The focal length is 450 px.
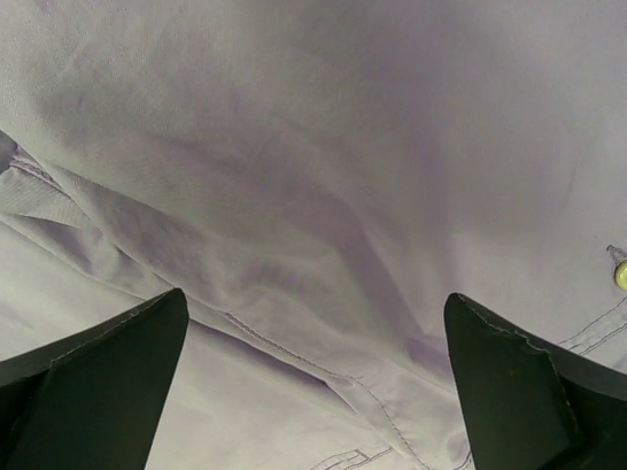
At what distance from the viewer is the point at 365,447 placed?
26.1cm

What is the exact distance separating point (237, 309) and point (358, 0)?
128 millimetres

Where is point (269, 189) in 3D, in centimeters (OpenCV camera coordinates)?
(-1.7, -1.7, 17.3)

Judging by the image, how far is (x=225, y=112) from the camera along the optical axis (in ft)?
0.519

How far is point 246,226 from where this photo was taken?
18.1cm

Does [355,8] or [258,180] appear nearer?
[355,8]

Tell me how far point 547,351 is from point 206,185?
0.126 metres

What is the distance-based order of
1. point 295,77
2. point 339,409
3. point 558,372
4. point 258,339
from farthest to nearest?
1. point 339,409
2. point 258,339
3. point 295,77
4. point 558,372

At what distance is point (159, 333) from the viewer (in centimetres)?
12.9

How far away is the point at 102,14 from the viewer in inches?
5.50

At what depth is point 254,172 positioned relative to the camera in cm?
17.0

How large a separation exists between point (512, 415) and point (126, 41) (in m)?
0.151

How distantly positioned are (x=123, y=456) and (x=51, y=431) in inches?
1.29

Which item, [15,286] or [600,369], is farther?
[15,286]

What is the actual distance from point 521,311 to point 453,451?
3.28 inches

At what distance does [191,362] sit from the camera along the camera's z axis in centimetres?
22.9

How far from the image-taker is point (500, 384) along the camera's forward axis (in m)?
0.100

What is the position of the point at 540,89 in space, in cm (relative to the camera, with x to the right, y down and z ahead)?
(7.4, -4.8, 14.5)

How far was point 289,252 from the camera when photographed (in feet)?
0.615

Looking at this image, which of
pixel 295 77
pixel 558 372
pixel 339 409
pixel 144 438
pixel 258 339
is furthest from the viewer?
pixel 339 409

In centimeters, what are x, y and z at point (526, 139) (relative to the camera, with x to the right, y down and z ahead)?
(7.4, -3.3, 15.5)

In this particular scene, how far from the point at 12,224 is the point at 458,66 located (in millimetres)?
158

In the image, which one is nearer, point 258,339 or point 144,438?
point 144,438
